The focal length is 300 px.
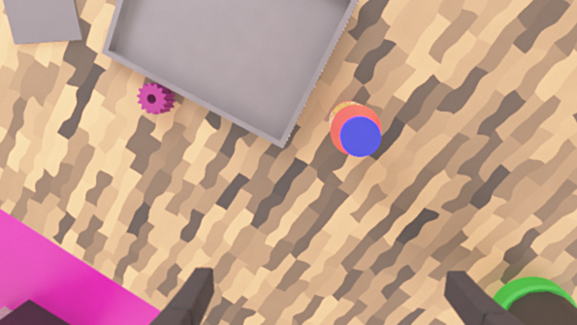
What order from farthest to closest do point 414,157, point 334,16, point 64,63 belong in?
point 64,63
point 414,157
point 334,16

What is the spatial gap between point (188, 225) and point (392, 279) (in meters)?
0.276

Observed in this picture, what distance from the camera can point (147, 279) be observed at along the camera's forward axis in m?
0.426

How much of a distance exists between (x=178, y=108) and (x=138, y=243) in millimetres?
200

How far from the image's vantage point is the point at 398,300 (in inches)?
15.21

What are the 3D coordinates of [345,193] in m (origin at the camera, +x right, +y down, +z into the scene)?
(0.070, 0.038, 0.360)

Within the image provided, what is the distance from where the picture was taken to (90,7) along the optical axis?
345 millimetres

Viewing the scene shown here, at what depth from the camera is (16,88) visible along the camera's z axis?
380mm

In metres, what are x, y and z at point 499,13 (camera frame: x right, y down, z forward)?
(0.213, -0.150, 0.296)

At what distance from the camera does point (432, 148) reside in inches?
13.21

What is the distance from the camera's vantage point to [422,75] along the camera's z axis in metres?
0.319

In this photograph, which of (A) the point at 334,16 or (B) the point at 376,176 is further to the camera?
(B) the point at 376,176

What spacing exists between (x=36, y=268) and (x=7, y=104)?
1259mm

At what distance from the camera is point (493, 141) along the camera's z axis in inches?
12.81

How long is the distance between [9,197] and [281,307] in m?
0.405

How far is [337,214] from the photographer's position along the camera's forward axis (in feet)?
1.208

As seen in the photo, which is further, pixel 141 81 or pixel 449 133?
pixel 141 81
